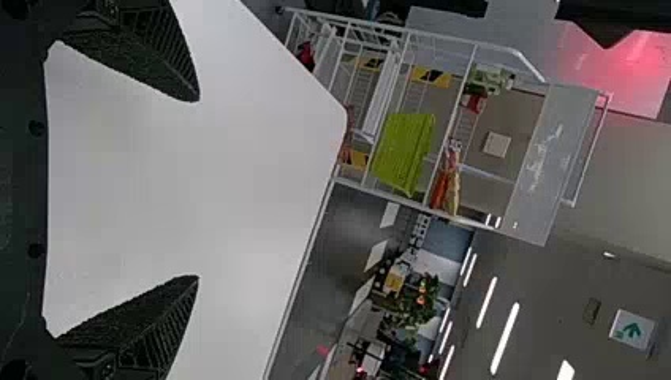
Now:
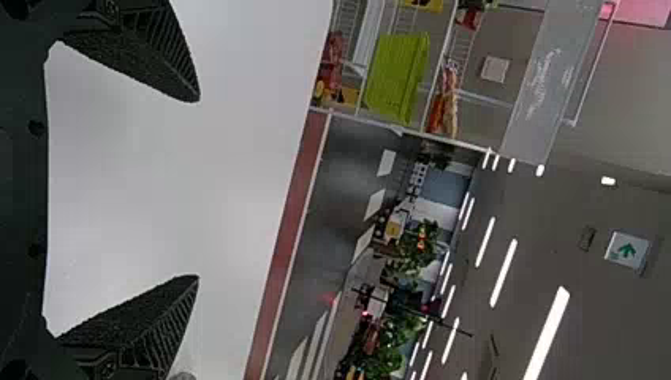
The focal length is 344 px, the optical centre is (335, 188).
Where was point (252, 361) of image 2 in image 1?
out of view
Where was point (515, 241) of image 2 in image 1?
[517, 305]
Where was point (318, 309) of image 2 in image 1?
[311, 363]
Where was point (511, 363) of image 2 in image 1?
out of view
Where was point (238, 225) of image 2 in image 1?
[245, 327]
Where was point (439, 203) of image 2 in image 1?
[441, 256]
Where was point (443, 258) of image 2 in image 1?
[443, 315]
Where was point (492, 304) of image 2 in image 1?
[493, 372]
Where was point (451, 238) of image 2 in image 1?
[452, 294]
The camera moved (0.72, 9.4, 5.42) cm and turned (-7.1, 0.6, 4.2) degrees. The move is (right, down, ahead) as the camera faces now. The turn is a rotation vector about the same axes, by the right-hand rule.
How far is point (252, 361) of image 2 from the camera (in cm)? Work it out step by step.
Same point in image 1: out of view, so can't triangulate
Estimated depth ≈ 320.7 cm
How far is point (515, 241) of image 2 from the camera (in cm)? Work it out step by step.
Same point in image 1: (517, 305)
Lens distortion: small
With the camera's turn undone = (517, 305) rotated by (7.1, -0.6, -4.2) degrees = (513, 246)
Disparity in y = 246 - 241 = 5 px, too small to triangulate
Estimated depth ≈ 583.6 cm
